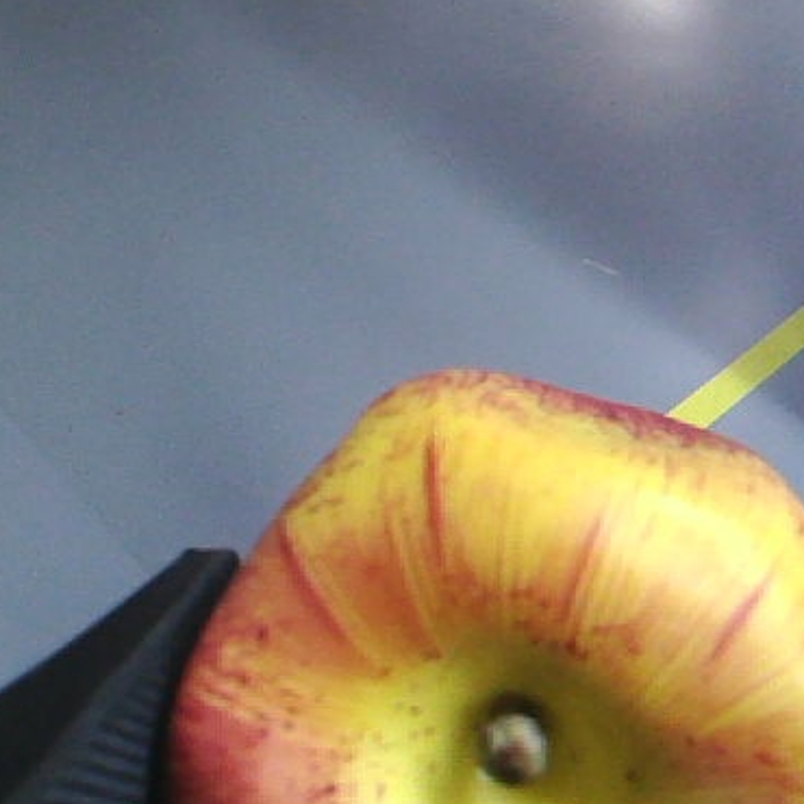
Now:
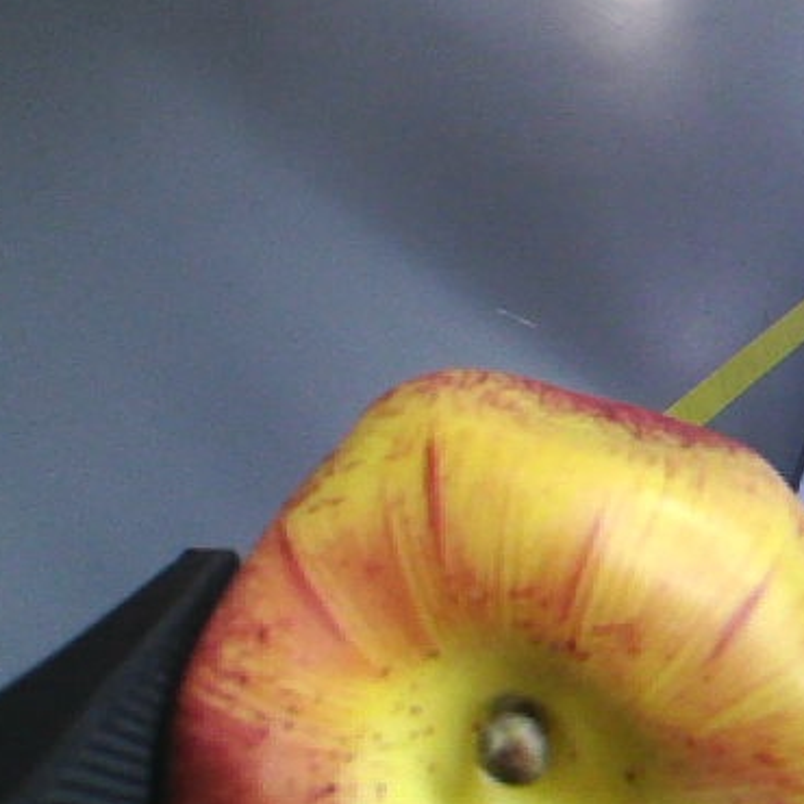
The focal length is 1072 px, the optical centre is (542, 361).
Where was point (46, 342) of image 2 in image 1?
[157, 287]
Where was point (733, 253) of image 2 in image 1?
[801, 209]
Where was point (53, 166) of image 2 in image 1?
[147, 128]
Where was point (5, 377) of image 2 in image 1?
[121, 318]
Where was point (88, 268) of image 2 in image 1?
[189, 221]
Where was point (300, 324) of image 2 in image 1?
[395, 272]
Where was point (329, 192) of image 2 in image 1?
[411, 152]
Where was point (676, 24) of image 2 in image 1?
[732, 0]
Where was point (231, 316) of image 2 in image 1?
[329, 264]
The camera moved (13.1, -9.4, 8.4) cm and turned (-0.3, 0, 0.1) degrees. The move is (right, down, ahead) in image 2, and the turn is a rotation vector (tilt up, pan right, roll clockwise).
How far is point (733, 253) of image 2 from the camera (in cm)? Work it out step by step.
Same point in image 1: (801, 209)
Lens distortion: small
Corrected for the turn = (801, 209) rotated by (0.3, 0, -0.1) degrees = (801, 203)
Parallax in x = 801 - 733 = 68 px
Pixels from centre = 801 - 542 = 259 px
Depth = (focal length * move right - pixels from centre * move ahead) / parallax = (1072 * 13.1 - 259 * 8.4) / 68 = (14043.2 - 2175.6) / 68 = 11867.6 / 68 = 174.5 cm
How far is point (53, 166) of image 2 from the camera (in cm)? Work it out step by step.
Same point in image 1: (147, 128)
Lens distortion: small
Corrected for the turn = (147, 128) rotated by (0.3, 0, -0.1) degrees = (146, 123)
Parallax in x = 146 - 53 = 93 px
Pixels from centre = 146 - 542 = -396 px
Depth = (focal length * move right - pixels from centre * move ahead) / parallax = (1072 * 13.1 - (-396) * 8.4) / 93 = (14043.2 - (-3326.4)) / 93 = 17369.6 / 93 = 186.8 cm
